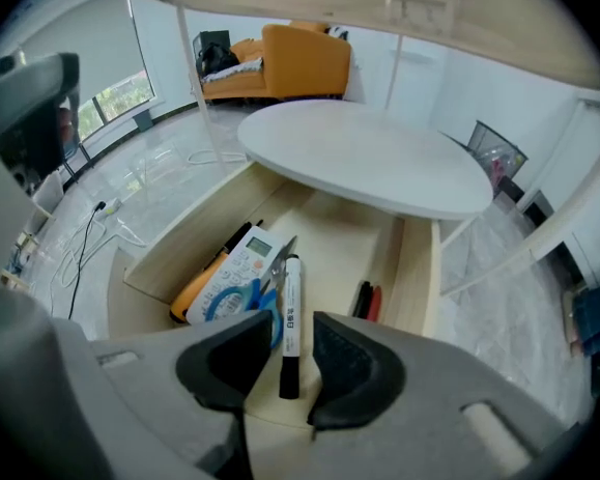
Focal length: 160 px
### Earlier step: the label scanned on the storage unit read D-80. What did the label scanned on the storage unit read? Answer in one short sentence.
The scanned label read D-80.

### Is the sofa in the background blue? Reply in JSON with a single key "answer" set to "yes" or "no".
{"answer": "no"}

### The white remote at (x=231, y=269) to the wooden drawer at (x=419, y=269), how far? Answer in millimetres. Number only.
196

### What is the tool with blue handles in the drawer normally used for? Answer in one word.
Cutting

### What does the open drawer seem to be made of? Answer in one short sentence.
The drawer seems to be made of light-coloured wood.

